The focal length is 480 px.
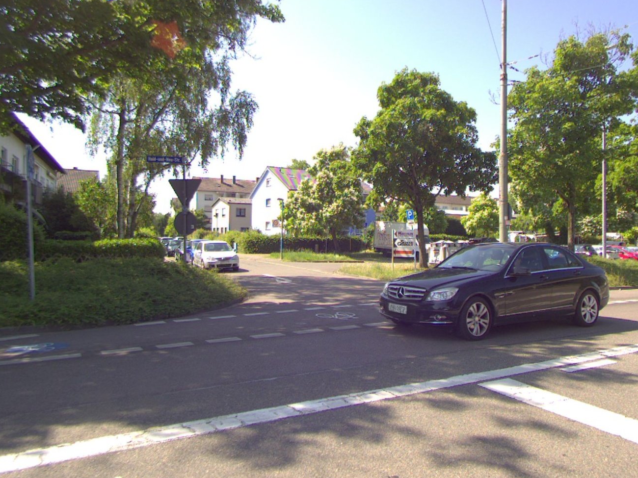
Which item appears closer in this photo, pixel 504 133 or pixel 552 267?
pixel 552 267

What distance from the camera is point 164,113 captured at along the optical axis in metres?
18.5

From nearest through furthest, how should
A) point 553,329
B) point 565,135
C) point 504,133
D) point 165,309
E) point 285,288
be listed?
point 553,329, point 165,309, point 285,288, point 504,133, point 565,135

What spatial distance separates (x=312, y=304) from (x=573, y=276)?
5126 millimetres

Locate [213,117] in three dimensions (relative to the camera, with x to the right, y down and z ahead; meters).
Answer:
(-4.33, -4.77, 19.72)

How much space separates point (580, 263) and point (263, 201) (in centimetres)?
5439

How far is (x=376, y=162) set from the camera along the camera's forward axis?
2288 centimetres

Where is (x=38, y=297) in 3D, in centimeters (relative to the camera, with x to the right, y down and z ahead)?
(-492, 98, 850)

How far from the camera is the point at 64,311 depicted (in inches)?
327

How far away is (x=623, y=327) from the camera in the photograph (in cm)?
805

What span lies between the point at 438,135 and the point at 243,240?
29176mm

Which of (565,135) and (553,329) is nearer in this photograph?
(553,329)

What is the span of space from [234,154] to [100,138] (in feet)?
18.7

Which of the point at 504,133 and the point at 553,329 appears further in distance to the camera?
the point at 504,133

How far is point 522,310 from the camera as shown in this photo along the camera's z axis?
7.53 metres

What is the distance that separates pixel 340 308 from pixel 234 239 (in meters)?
42.3

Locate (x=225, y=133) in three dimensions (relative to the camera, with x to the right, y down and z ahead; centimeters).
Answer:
(-383, -419, 1978)

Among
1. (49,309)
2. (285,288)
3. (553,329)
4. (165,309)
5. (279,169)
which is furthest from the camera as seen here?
(279,169)

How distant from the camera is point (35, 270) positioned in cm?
1026

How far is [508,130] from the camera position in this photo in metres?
19.0

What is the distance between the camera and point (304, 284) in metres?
15.6

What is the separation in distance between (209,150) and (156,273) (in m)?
8.83

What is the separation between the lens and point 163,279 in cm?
1061
